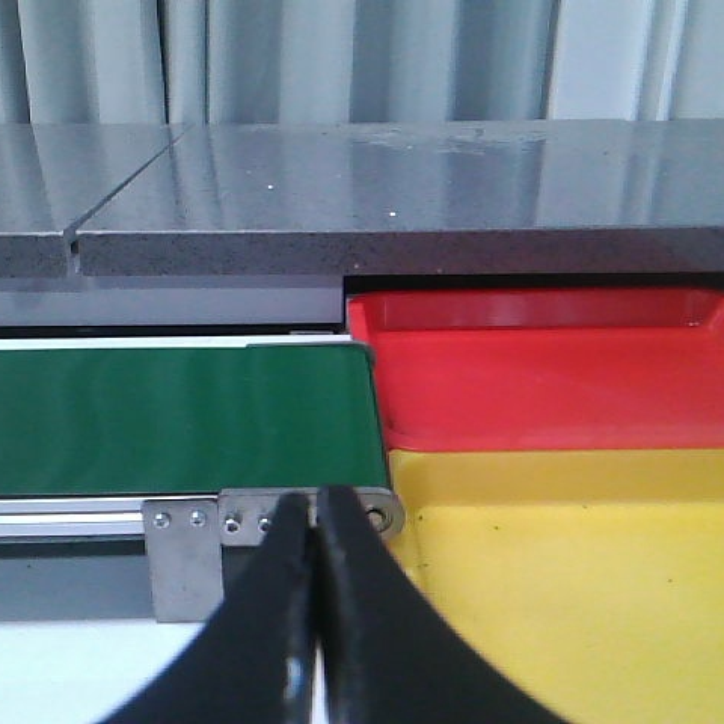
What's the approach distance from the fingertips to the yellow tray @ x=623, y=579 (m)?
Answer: The forward offset of the yellow tray @ x=623, y=579 from the gripper's fingertips along the gripper's axis is 0.207 m.
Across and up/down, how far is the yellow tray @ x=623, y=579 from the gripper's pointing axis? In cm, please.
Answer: To line the gripper up with the yellow tray @ x=623, y=579 in its own frame, it should move 14.9 cm to the right and 16.6 cm down.
